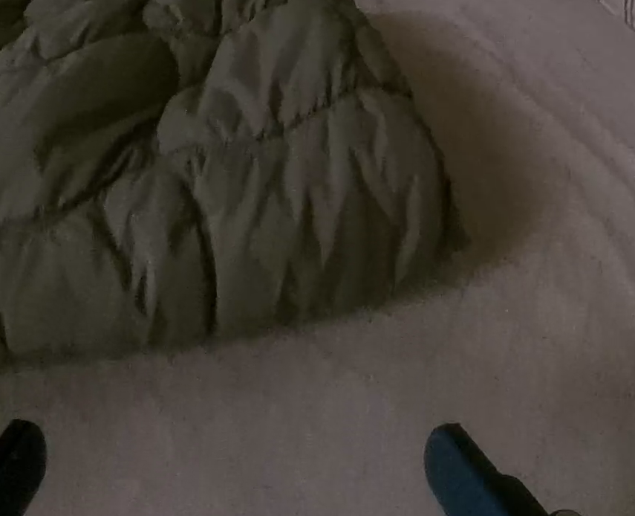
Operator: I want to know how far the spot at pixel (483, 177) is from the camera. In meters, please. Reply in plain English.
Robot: The scene depth at the spot at pixel (483, 177) is 0.275 m.
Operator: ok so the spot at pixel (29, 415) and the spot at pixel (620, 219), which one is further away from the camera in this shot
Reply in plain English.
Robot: Comparing the spot at pixel (29, 415) with the spot at pixel (620, 219), the object at greater depth is the spot at pixel (620, 219).
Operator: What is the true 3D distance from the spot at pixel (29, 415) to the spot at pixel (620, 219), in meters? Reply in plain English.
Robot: The spot at pixel (29, 415) and the spot at pixel (620, 219) sit about 0.370 m from each other.
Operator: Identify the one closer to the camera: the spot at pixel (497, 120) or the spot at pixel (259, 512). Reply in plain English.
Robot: Weighing the spot at pixel (497, 120) against the spot at pixel (259, 512) for camera distance, the nearer is the spot at pixel (259, 512).
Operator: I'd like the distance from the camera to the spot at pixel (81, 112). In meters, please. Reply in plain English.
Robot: From where the picture was taken, the spot at pixel (81, 112) is about 0.174 m away.
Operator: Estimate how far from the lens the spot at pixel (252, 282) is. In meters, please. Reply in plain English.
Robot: Looking through the camera, the spot at pixel (252, 282) is about 0.177 m away.
